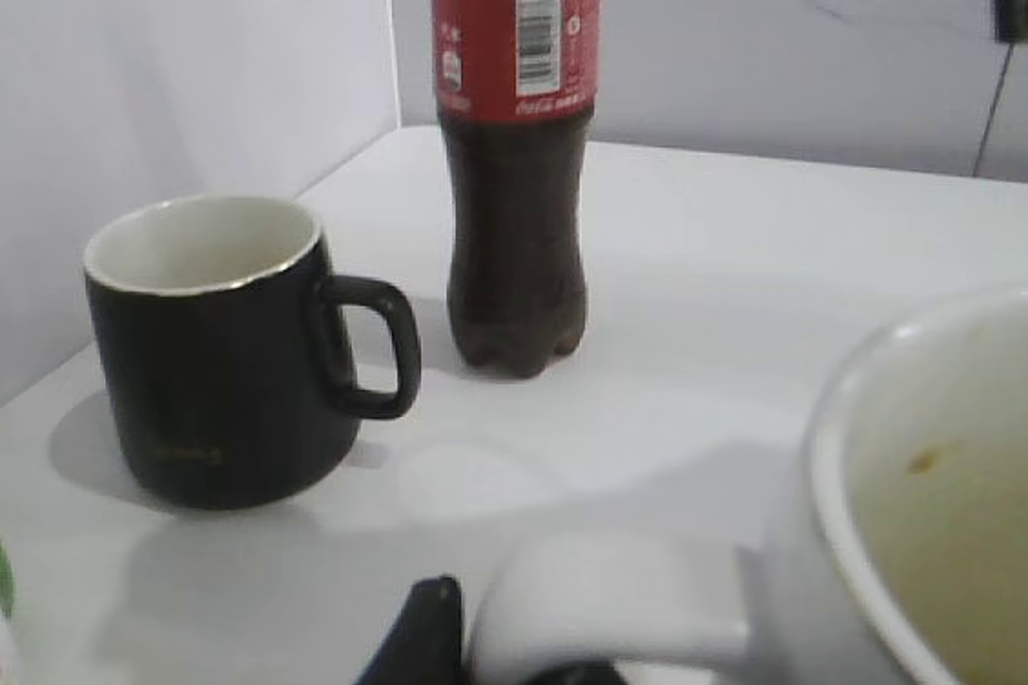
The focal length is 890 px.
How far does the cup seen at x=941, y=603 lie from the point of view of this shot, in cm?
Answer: 13.1 centimetres.
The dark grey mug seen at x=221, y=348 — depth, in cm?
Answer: 29.2 centimetres.
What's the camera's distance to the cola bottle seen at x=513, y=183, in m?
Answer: 0.344 metres.
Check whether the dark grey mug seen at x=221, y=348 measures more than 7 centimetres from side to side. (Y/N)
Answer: Y.
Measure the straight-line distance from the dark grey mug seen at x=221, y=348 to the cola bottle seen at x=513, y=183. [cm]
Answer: 12.9 centimetres.
